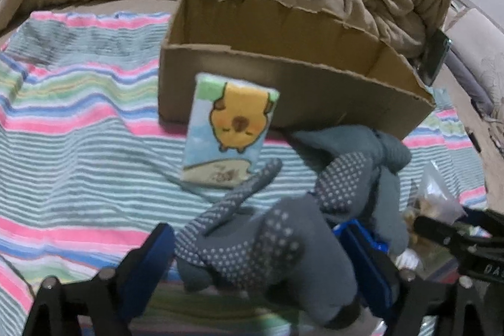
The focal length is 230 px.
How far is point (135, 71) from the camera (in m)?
0.197
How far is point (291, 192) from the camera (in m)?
0.159
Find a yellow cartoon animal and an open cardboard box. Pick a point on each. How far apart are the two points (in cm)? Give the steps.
Yellow cartoon animal: at (229, 133), depth ≈ 12.3 cm
Open cardboard box: at (294, 96), depth ≈ 15.0 cm
Difference in the image plane ≈ 5.1 cm
Depth difference = 15.0 - 12.3 = 2.7 cm
Straight-line distance = sqrt(difference in the image plane^2 + depth difference^2) = sqrt(5.1^2 + 2.7^2) = 5.8 cm
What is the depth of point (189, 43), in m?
0.210
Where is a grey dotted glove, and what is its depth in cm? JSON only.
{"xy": [276, 249], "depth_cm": 8.1}
